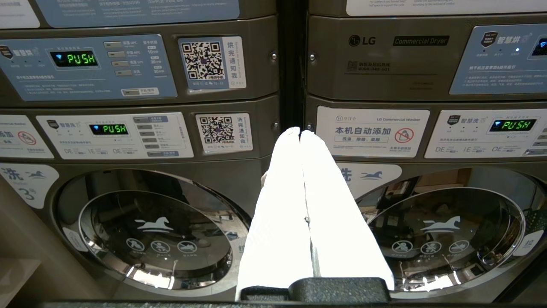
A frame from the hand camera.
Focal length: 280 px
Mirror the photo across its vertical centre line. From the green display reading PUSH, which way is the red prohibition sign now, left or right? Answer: Left
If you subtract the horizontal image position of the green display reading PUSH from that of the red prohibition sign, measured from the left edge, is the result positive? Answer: Yes
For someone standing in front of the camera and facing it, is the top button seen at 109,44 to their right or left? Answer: Right
